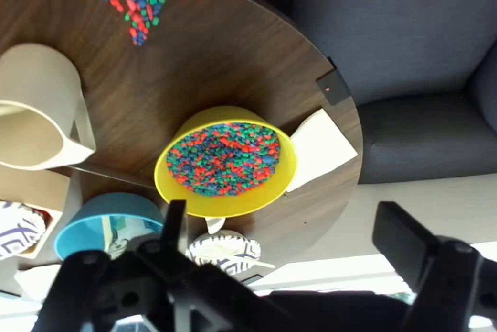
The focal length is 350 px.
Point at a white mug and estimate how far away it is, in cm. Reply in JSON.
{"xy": [23, 139], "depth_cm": 34.6}
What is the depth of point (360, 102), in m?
1.248
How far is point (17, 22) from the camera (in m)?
0.330
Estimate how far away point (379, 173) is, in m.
1.320
